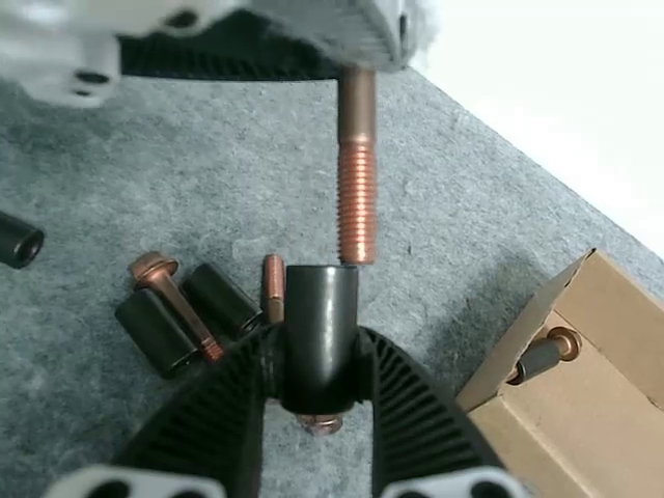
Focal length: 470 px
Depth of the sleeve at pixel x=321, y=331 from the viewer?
0.115 m
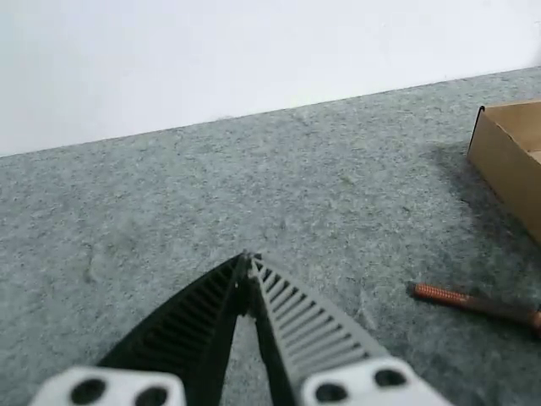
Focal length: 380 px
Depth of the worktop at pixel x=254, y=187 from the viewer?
0.345 m
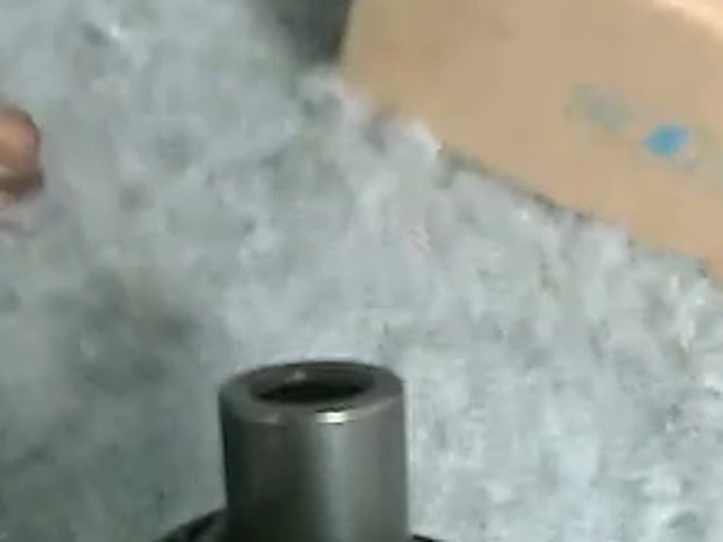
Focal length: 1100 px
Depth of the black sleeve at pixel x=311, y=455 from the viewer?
0.107 m
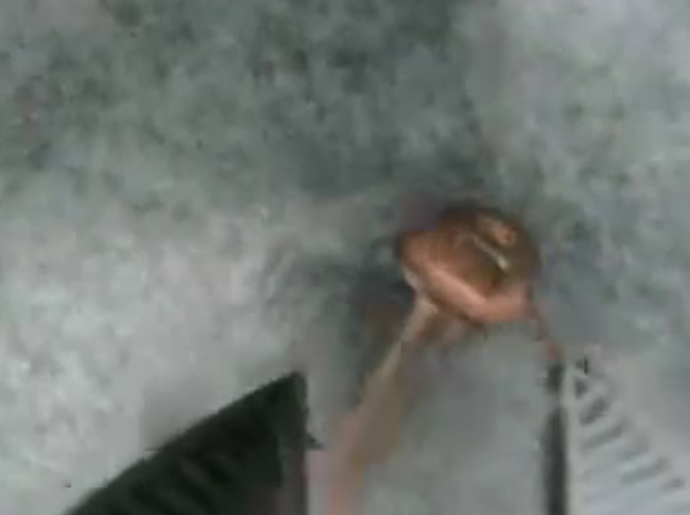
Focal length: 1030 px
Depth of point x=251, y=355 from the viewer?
0.143 m
